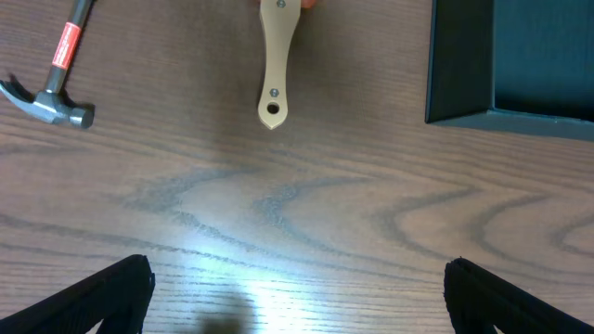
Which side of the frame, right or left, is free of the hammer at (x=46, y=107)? right
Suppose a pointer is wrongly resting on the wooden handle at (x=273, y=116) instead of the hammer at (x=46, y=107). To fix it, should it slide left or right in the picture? left
